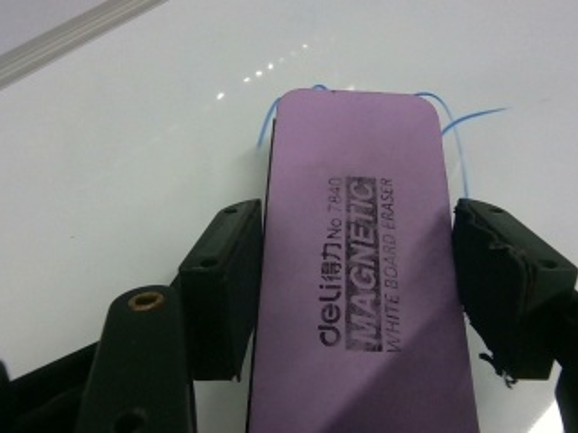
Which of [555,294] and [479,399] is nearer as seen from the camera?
[555,294]

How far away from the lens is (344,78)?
0.536ft

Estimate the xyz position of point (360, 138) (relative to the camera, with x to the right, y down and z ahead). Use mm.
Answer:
(19, -20, 100)

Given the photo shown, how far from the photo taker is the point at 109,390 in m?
0.05

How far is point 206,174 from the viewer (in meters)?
0.15

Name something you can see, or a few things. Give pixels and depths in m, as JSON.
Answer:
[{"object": "purple magnetic whiteboard eraser", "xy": [358, 181], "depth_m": 0.095}]

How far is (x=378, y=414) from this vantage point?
2.88 inches

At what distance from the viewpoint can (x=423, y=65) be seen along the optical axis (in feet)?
0.53

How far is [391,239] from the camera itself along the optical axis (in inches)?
3.49

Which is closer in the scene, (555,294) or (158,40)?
(555,294)

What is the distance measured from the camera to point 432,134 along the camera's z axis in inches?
3.95

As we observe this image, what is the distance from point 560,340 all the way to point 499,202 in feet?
0.26

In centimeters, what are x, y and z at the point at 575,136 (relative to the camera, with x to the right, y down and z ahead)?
(11.1, -3.1, 14.2)

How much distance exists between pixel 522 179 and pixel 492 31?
0.08 meters

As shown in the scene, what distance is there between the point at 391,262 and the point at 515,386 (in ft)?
0.21

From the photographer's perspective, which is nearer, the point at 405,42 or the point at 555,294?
the point at 555,294

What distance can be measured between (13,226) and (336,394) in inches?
5.28

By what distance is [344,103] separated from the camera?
10.6 cm
